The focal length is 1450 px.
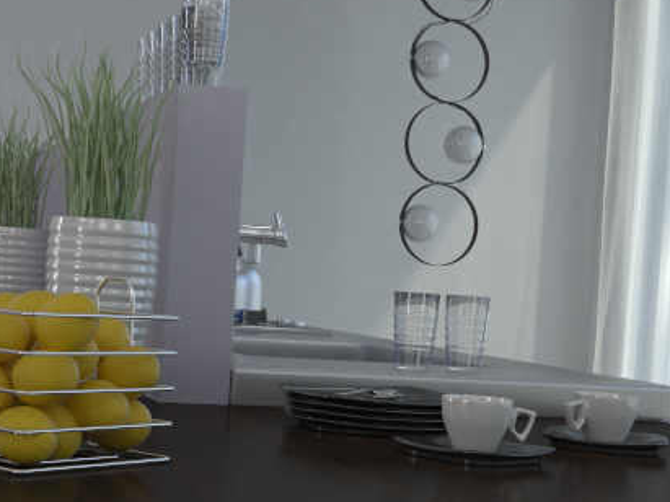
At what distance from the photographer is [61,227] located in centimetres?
187

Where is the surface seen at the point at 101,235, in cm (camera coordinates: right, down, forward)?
(-30, -2, 185)

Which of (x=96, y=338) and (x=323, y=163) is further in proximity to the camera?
(x=323, y=163)

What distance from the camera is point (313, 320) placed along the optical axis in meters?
6.57

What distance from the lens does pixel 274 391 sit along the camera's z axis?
2.06 m

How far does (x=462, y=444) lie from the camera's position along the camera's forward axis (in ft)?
5.18

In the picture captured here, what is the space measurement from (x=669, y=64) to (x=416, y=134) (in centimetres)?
116

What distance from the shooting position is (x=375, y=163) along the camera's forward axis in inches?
262

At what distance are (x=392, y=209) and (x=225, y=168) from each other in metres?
4.67

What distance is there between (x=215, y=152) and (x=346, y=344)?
3.92 feet

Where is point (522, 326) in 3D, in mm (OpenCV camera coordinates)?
(888, 362, 6907)

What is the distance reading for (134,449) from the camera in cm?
146

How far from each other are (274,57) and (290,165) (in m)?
0.49

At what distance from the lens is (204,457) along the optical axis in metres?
1.44

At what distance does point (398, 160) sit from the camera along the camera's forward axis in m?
6.70

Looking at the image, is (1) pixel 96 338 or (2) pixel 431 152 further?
(2) pixel 431 152

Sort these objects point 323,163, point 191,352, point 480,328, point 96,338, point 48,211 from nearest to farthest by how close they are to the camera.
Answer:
point 96,338 → point 191,352 → point 480,328 → point 48,211 → point 323,163

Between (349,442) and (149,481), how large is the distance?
46cm

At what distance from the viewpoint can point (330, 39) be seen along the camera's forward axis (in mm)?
6587

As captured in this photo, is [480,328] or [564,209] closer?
[480,328]

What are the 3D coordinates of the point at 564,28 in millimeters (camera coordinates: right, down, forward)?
(1089, -1056, 6974)

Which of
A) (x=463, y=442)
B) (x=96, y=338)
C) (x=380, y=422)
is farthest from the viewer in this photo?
(x=380, y=422)

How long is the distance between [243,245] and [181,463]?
5.09m
